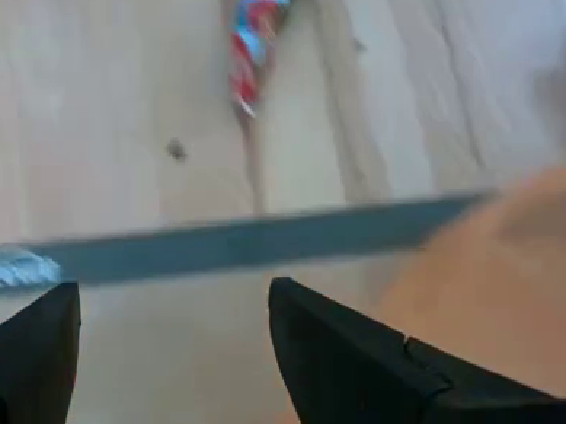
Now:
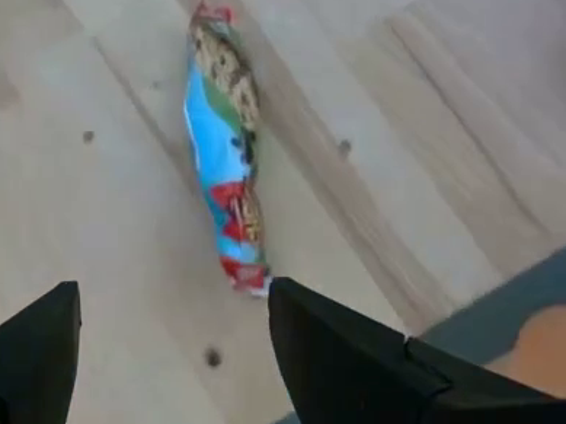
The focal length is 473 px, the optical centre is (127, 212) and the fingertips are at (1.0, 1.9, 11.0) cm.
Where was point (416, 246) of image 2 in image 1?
[381, 138]
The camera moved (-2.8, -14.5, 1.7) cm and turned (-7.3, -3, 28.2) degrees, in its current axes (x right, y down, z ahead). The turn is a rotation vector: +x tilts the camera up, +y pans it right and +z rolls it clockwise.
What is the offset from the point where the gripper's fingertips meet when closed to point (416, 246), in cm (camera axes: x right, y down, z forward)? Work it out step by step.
Match in image 1: (381, 138)
Lens distortion: small
With the camera's turn undone = (381, 138) rotated by (7.3, 3, -28.2) degrees = (339, -54)
Disparity in y = -54 - 246 = -300 px
Pixels from centre = -54 - 212 = -266 px
Depth = (focal length * move down - pixels from centre * move ahead) / disparity = (473 * (-14.5) - (-266) * 1.7) / (-300) = (-6858.5 - (-452.2)) / (-300) = -6406.3 / (-300) = 21.4 cm
Right of the camera ~ 13.3 cm
Down from the camera ~ 1.6 cm
From the fingertips = (right, down, depth) - fingertips = (13.3, 1.6, 21.4) - (1.0, 1.9, 11.0) = (12.3, -0.3, 10.4) cm
Between the fingers? no
